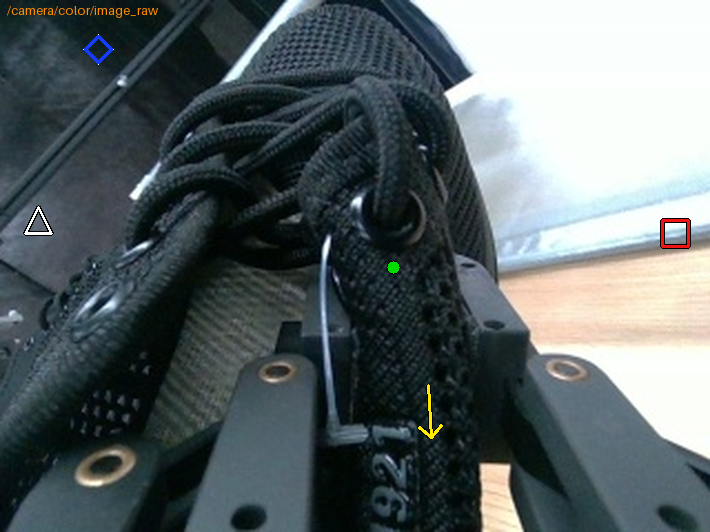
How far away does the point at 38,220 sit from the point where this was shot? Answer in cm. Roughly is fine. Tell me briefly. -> Approximately 116 cm.
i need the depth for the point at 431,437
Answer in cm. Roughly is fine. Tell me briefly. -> Roughly 7 cm from the viewpoint.
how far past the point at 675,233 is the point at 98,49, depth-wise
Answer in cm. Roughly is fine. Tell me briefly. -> Something like 105 cm.
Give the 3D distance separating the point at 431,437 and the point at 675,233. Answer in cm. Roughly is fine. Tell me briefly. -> Around 22 cm, point to point.
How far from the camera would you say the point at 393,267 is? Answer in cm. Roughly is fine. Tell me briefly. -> That's 8 cm.
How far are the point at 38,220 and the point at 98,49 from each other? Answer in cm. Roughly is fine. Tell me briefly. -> Straight line: 49 cm.
